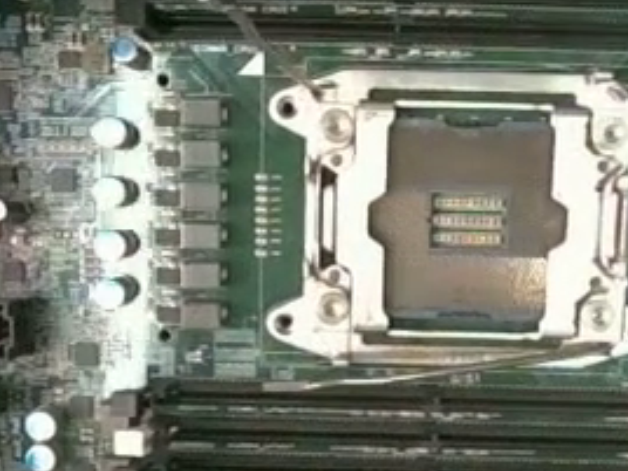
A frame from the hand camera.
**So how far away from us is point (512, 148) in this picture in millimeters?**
243 mm

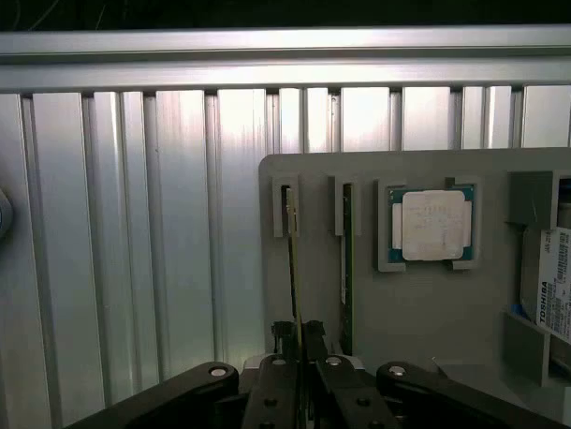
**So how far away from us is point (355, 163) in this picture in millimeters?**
227 mm

